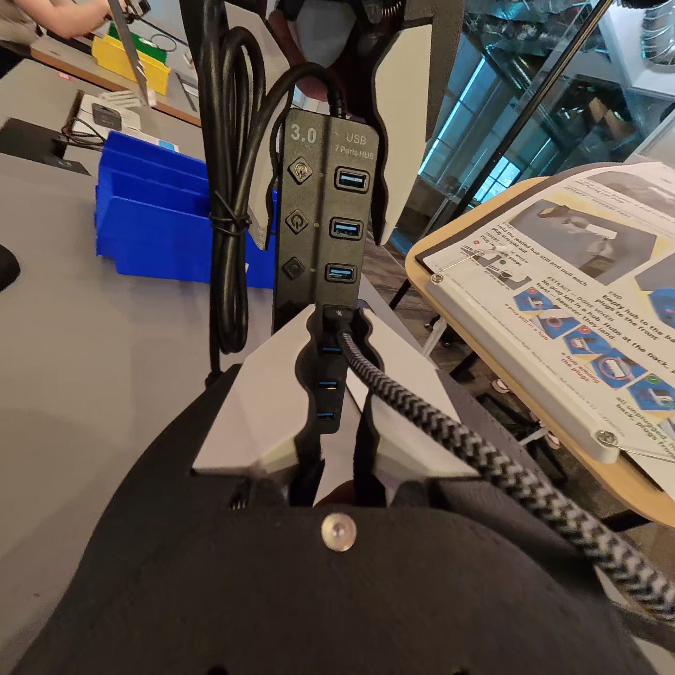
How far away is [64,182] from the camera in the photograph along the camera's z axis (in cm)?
43.5

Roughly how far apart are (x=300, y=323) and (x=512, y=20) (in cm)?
562.4

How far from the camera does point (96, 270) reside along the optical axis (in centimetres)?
34.0

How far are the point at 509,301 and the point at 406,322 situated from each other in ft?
7.226

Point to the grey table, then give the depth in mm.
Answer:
(73,329), 275 mm

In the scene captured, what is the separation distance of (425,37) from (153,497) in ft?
0.591

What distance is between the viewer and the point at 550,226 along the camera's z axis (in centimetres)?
31.8

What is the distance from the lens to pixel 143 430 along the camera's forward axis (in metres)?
0.239

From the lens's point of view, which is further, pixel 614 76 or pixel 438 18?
pixel 614 76

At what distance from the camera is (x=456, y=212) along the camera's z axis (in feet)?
5.333

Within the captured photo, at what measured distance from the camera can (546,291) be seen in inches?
11.15

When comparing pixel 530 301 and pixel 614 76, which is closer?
pixel 530 301

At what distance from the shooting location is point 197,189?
49.1cm

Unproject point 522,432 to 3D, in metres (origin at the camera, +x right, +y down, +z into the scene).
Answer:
(1.097, 0.565, 1.682)

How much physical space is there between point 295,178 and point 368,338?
3.32 inches

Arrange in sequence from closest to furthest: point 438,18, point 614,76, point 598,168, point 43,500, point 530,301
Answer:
point 438,18, point 43,500, point 530,301, point 598,168, point 614,76

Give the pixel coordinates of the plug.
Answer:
(337, 316)

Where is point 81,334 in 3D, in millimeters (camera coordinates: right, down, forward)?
(-248, -3, 275)

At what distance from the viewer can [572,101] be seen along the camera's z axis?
349.2 centimetres

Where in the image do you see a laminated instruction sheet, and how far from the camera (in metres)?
(569, 292), 0.276 metres

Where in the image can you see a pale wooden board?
(555, 436)
